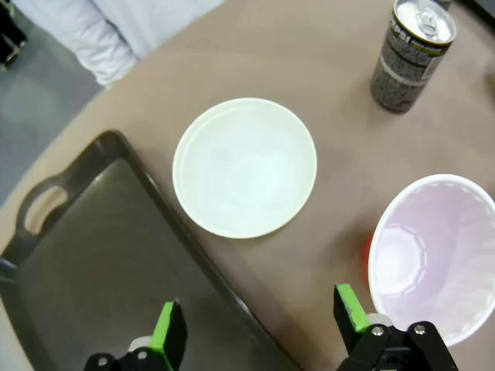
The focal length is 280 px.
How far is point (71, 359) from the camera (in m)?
0.239
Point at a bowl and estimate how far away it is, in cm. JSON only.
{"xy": [244, 166], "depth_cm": 25.1}
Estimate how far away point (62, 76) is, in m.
1.503
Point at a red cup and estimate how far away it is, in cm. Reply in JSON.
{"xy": [432, 255], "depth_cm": 20.3}
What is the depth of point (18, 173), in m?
1.386
